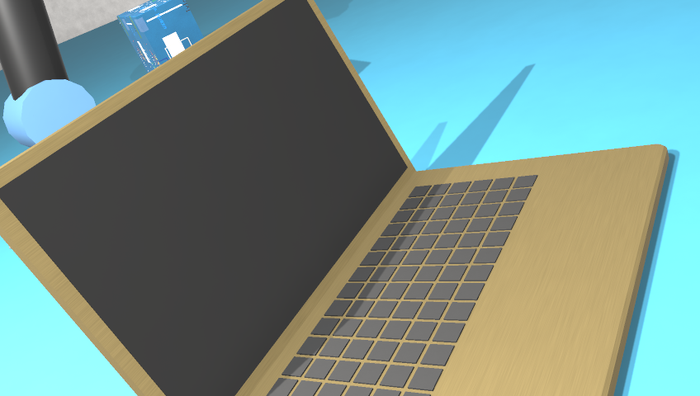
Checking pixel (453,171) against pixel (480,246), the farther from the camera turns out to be pixel (453,171).
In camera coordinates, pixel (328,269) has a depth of 0.51 m.
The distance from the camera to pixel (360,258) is 0.52 m.
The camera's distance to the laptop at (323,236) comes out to 0.51 m.
